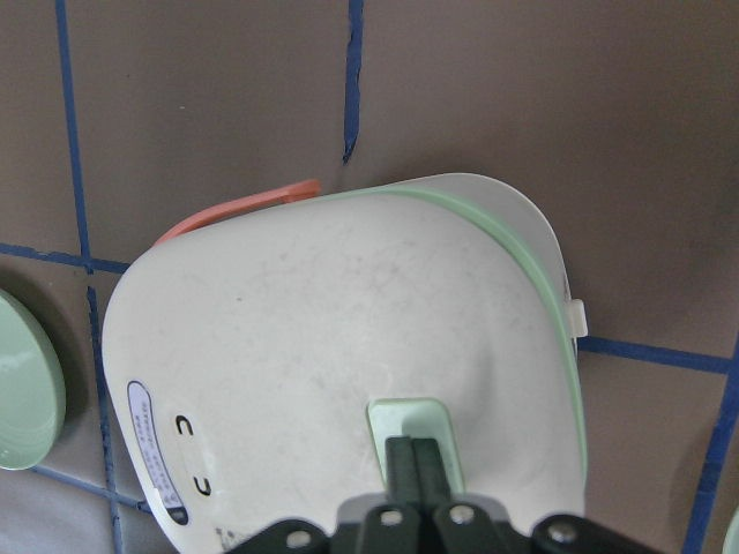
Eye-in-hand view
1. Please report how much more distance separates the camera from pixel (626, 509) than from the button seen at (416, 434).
~18.9 centimetres
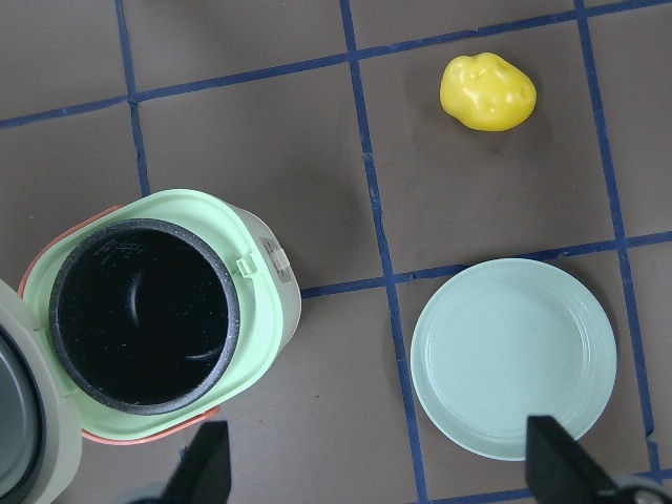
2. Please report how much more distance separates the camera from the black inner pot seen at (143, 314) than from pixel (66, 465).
~12.6 centimetres
